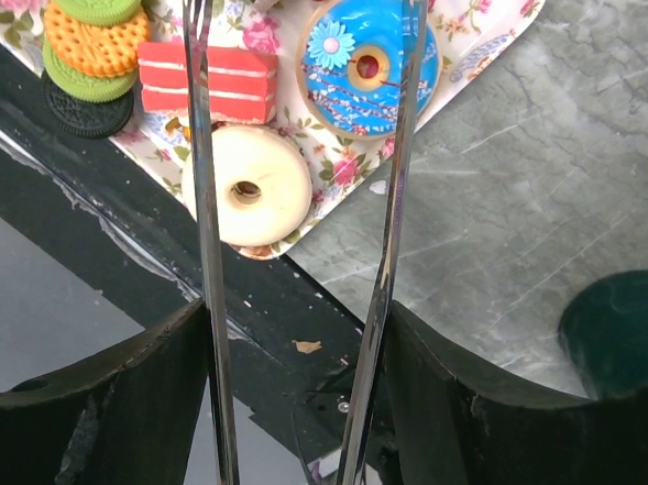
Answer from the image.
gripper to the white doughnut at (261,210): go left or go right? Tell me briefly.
Left, no doubt.
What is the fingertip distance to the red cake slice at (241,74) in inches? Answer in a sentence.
I estimate 4.9 in.
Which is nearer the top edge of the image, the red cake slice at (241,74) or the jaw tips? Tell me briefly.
The red cake slice at (241,74) is nearer the top of the image than the jaw tips.
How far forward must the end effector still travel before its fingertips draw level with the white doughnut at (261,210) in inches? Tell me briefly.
About 3.3 in, forward only.
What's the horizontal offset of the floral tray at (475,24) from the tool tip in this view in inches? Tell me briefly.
3.3 in to the right, approximately.
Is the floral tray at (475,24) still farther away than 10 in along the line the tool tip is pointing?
no
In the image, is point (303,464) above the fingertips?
No.
